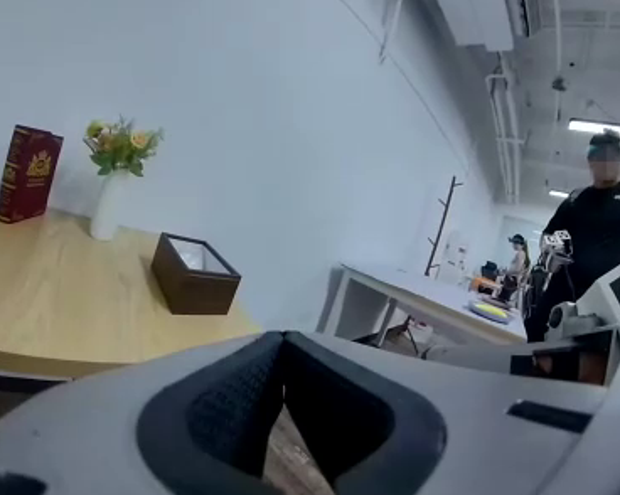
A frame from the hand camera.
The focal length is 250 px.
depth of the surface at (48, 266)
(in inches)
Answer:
13.2
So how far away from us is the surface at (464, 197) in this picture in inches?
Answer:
123.2
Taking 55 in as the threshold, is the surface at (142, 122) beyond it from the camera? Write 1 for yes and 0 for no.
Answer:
0
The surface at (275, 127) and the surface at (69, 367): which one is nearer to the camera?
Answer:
surface at (69, 367)
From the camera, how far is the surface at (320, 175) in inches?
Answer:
49.3
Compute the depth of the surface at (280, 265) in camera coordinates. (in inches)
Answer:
49.1
